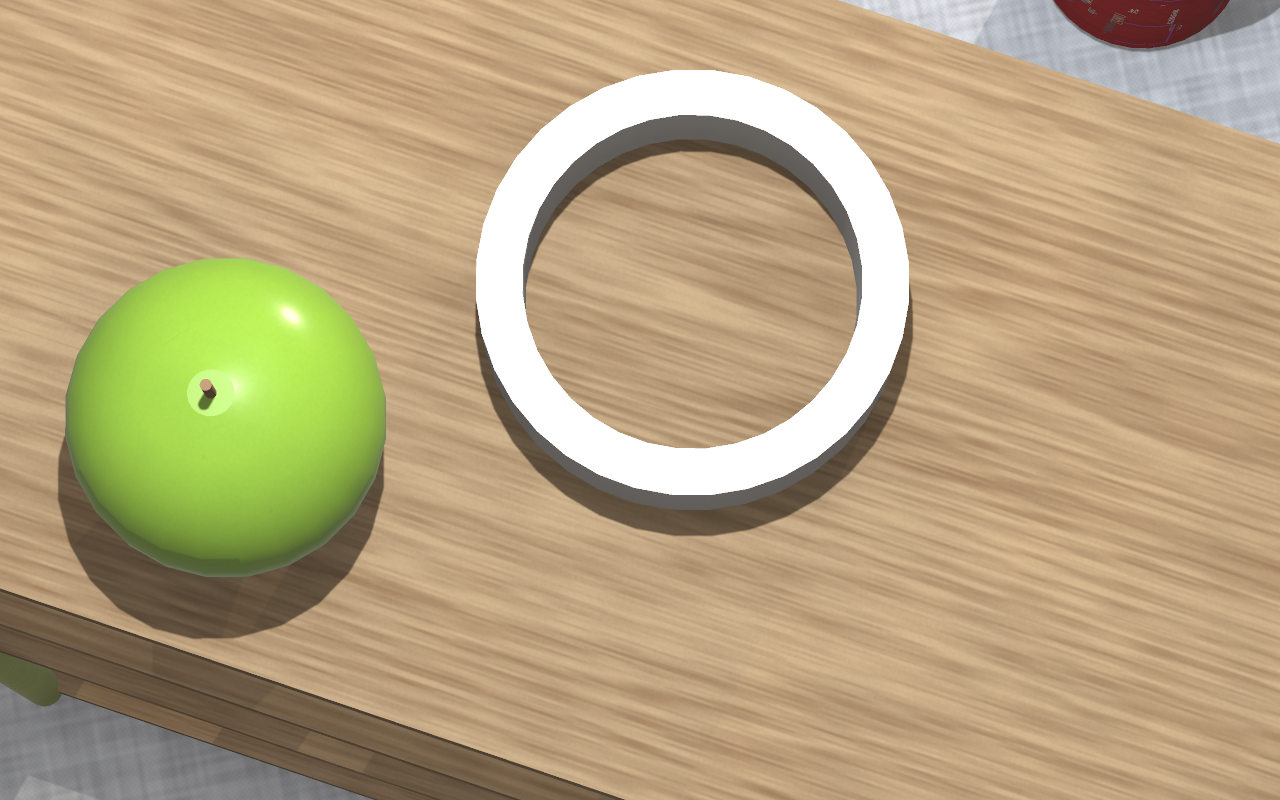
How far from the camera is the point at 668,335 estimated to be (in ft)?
3.03

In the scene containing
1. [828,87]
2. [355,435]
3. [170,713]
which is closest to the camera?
[355,435]

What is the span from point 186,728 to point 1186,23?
1.337ft

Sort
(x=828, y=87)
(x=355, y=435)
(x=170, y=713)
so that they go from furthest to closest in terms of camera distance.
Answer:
(x=170, y=713) > (x=828, y=87) > (x=355, y=435)

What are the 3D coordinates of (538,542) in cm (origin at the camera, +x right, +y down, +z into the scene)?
(-2.3, 3.2, 91.5)

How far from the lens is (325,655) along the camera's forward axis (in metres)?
0.91

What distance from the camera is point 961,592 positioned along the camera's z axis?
2.994 ft

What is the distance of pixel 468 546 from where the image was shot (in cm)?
91.5

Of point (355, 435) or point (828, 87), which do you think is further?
point (828, 87)

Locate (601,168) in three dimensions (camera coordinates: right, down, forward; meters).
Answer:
(-0.009, -0.053, 0.929)

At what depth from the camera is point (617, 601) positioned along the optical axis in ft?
2.99

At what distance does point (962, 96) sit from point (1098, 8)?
16.70 inches

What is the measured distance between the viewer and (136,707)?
1.33 metres

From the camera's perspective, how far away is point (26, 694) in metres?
1.30

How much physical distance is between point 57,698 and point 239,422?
50.8cm

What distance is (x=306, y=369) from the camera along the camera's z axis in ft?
2.82

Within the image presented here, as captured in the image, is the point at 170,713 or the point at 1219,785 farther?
the point at 170,713

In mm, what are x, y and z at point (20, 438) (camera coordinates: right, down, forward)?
(-141, 9, 919)

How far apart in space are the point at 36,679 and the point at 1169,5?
428 millimetres

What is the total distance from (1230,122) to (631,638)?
20.85 inches

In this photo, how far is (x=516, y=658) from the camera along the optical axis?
0.91m

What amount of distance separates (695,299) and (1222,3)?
479 mm
